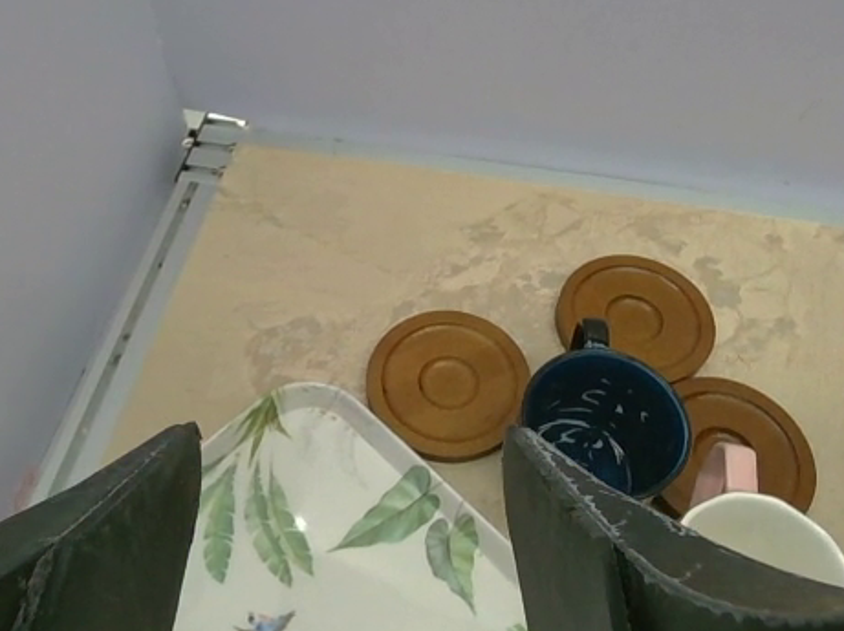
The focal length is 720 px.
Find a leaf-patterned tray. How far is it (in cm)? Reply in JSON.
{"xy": [350, 624], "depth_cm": 39.6}
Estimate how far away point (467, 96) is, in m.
0.578
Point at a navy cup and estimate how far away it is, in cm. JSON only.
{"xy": [599, 405], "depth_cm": 41.9}
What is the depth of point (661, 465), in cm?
38.2
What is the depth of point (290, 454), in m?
0.452
